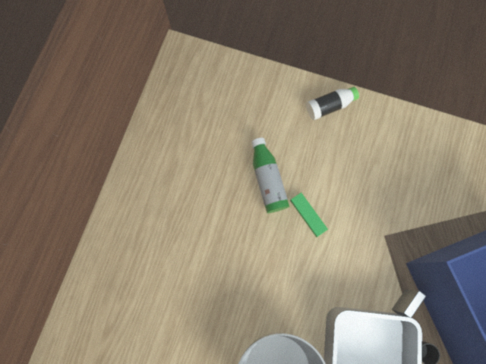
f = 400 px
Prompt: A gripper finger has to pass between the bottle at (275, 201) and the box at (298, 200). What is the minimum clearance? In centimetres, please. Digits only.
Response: 1

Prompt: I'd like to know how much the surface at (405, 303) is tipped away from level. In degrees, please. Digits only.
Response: 89

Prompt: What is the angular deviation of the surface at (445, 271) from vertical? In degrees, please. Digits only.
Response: 0

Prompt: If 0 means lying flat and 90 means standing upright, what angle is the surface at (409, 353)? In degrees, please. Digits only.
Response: 90

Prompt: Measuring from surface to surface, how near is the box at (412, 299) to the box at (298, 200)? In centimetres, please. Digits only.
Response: 20

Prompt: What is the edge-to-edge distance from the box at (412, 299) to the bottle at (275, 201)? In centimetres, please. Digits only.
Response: 29

